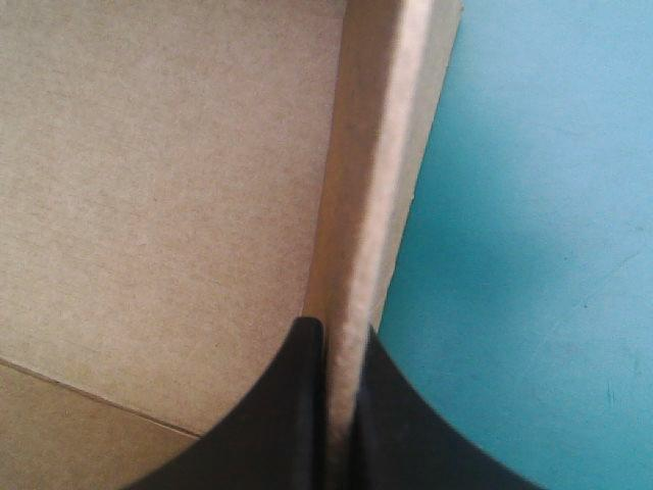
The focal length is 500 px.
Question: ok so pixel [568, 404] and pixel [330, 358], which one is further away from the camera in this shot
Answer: pixel [568, 404]

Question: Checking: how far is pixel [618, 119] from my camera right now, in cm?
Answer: 15.2 centimeters

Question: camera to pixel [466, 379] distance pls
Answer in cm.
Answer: 17.7 centimeters

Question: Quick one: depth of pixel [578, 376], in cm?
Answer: 16.7 centimeters

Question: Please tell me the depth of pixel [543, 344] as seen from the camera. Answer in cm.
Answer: 16.8 centimeters

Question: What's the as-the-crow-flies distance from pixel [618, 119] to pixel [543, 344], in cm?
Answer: 7.5 centimeters

